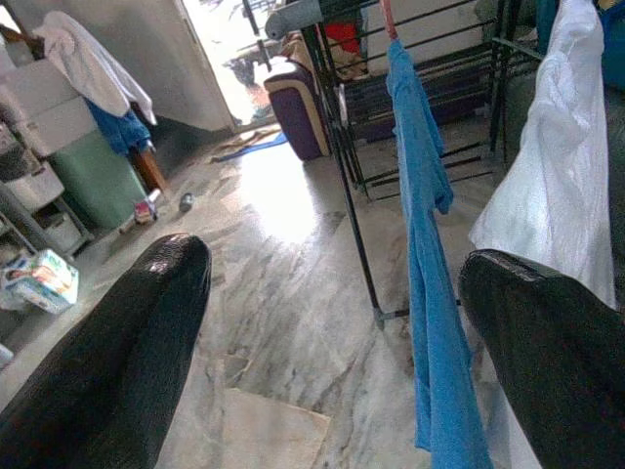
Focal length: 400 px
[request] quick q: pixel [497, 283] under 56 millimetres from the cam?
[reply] no
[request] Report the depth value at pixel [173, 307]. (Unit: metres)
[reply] 0.075
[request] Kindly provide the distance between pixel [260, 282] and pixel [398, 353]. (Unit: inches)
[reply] 23.3
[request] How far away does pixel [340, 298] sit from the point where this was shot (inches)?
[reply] 48.7
